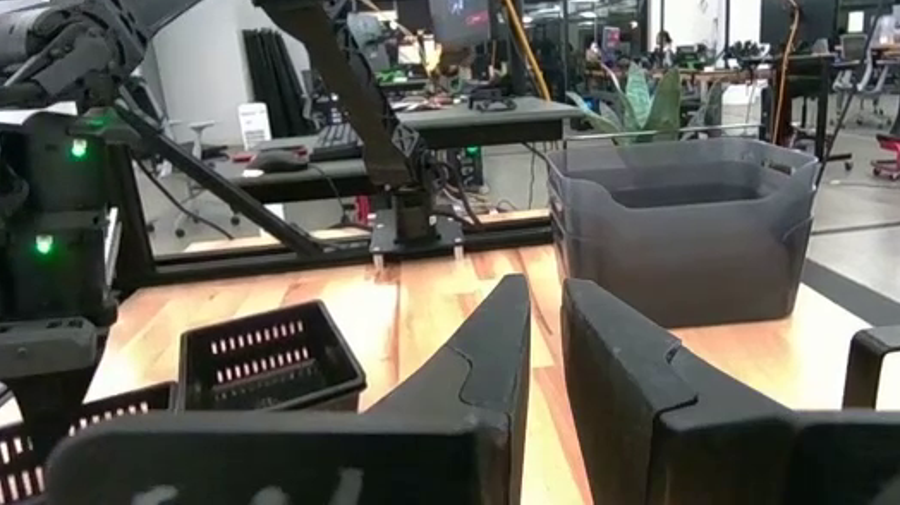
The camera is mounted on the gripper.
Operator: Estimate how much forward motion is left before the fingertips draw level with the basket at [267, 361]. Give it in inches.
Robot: 11.8 in
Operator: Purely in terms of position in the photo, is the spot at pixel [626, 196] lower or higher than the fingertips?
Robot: Higher
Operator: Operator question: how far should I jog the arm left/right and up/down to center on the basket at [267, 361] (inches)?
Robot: Left: 8.2 in, down: 9.5 in
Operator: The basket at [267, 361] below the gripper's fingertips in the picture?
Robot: Yes
